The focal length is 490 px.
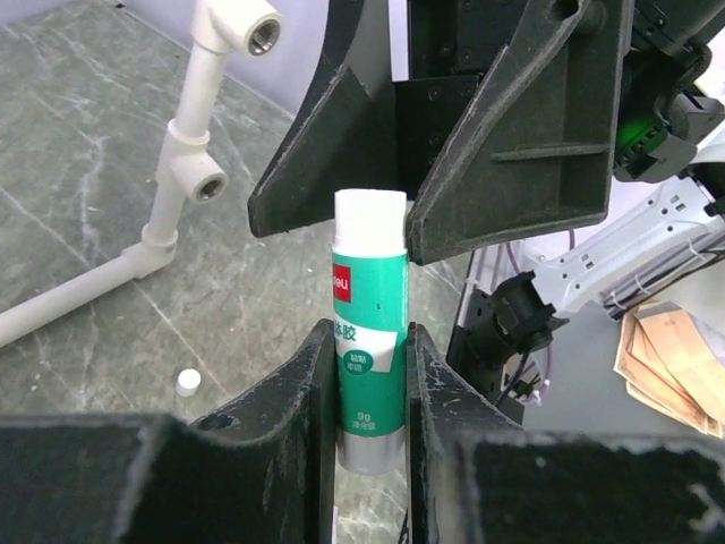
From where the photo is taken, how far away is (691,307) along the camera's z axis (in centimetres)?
105.1

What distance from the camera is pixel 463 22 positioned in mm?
180

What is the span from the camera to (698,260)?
29.62 inches

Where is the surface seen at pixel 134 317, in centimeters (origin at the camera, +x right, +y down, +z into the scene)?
(-22.7, 4.6, 50.5)

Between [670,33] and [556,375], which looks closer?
[670,33]

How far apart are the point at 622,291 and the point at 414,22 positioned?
802 mm

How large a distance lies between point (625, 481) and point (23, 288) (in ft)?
1.833

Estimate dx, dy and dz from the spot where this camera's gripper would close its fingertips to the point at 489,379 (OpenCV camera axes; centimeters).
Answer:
(16.7, 12.5, 49.6)

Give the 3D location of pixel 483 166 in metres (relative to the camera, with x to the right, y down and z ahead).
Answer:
(0.032, -0.028, 0.129)

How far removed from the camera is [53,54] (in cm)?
66.3

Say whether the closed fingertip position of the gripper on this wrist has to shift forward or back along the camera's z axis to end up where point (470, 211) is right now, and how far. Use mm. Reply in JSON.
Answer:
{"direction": "back", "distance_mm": 22}

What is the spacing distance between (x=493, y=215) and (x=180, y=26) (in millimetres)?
853

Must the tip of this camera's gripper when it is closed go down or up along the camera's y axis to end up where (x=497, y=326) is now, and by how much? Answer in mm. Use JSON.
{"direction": "down", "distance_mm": 54}

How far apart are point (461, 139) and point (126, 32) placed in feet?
2.617

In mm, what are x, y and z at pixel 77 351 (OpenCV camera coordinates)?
(-260, 73, 465)

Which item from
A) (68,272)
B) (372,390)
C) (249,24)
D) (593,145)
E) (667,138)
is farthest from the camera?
(68,272)

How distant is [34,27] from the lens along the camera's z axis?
26.56 inches

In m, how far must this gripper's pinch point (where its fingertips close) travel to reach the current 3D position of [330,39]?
0.115

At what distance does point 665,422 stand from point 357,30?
834 millimetres

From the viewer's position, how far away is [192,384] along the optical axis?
0.471 meters

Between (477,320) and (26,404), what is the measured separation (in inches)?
20.90

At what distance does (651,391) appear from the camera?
77.7 cm

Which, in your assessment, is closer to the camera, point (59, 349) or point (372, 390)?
point (372, 390)

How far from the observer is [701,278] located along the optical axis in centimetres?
100.1

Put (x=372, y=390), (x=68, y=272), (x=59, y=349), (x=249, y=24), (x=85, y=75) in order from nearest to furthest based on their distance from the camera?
(x=372, y=390) → (x=249, y=24) → (x=59, y=349) → (x=68, y=272) → (x=85, y=75)

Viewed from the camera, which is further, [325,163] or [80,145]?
[80,145]

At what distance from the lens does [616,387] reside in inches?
29.84
